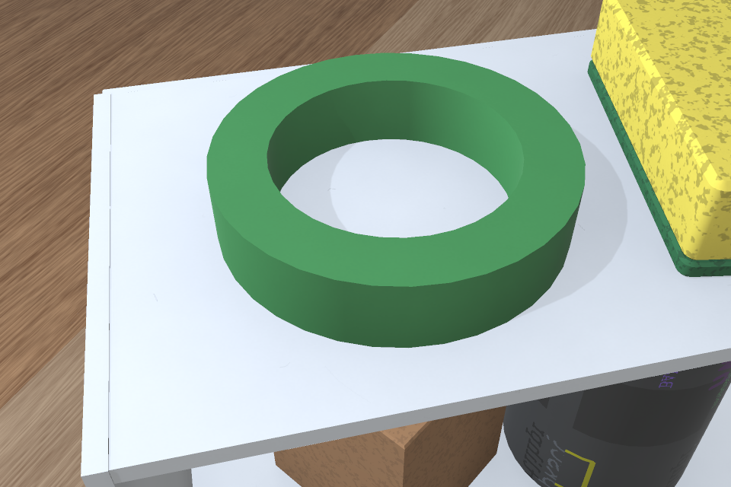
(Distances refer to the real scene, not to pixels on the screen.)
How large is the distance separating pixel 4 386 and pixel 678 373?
3.605 feet

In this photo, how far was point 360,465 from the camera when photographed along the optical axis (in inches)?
12.09

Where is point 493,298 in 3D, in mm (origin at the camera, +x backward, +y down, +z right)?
(-208, 14, 33)

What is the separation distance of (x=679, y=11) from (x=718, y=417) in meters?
0.216

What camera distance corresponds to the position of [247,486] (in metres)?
0.368

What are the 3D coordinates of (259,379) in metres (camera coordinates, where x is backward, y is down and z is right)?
(-0.206, 0.035, -0.027)

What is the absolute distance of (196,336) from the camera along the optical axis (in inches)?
8.50

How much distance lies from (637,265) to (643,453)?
4.64 inches

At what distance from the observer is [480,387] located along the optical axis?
0.203m

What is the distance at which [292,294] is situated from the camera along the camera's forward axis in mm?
210

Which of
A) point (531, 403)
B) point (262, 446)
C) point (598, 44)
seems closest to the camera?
point (262, 446)

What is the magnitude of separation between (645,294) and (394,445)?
0.103 meters

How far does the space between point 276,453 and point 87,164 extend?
129.6cm

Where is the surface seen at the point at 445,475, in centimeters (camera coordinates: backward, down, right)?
(-32.8, 9.6, 3.3)

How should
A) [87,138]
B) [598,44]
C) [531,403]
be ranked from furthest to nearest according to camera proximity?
1. [87,138]
2. [531,403]
3. [598,44]

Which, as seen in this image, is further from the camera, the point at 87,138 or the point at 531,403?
the point at 87,138

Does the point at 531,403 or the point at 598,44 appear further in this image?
the point at 531,403

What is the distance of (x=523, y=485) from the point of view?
368mm

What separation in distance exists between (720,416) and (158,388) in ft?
0.991

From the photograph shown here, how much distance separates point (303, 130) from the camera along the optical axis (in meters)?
0.261

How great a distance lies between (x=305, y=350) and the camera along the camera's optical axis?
21.2 cm

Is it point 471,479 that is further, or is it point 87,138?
point 87,138

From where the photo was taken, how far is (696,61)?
0.250 meters
